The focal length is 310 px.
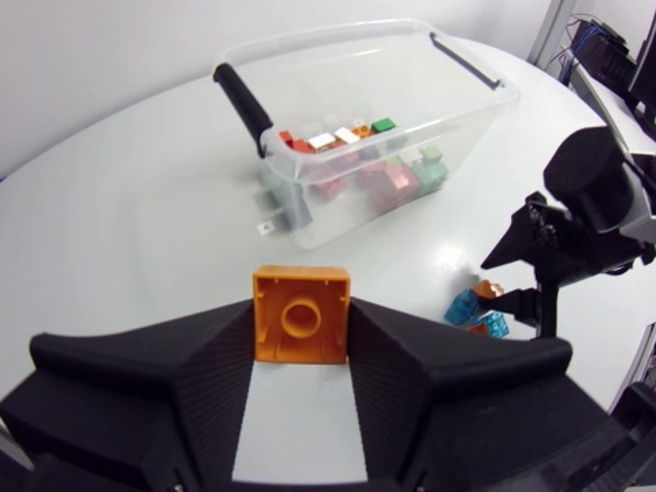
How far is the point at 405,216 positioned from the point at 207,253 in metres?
0.246

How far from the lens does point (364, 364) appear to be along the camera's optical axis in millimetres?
80

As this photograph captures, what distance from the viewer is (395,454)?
0.170ft

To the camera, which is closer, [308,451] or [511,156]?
[308,451]

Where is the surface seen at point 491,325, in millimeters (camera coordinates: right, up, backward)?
(183, -91, -305)

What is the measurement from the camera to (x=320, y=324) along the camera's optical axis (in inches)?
4.13

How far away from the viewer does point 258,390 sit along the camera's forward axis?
27.9cm

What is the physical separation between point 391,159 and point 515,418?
9.63 inches

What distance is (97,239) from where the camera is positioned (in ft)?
1.087

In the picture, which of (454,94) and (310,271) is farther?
(454,94)

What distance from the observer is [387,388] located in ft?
0.200

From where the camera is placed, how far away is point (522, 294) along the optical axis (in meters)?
0.266

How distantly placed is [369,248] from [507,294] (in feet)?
0.549

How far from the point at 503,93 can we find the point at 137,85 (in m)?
0.599

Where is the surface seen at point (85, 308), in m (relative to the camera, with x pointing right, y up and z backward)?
(-0.293, -0.084, -0.289)

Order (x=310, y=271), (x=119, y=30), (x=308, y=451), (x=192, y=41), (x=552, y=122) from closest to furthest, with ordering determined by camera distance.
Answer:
(x=310, y=271) → (x=308, y=451) → (x=119, y=30) → (x=192, y=41) → (x=552, y=122)

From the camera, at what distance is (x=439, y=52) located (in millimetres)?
325

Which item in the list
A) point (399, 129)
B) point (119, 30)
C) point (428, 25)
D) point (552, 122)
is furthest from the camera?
point (552, 122)

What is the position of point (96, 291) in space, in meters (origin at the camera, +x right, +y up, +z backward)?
(-0.281, -0.063, -0.300)

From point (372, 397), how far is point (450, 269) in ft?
1.032

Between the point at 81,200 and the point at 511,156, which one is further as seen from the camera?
the point at 511,156

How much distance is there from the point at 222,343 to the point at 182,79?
1.997 ft

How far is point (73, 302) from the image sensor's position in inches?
11.37
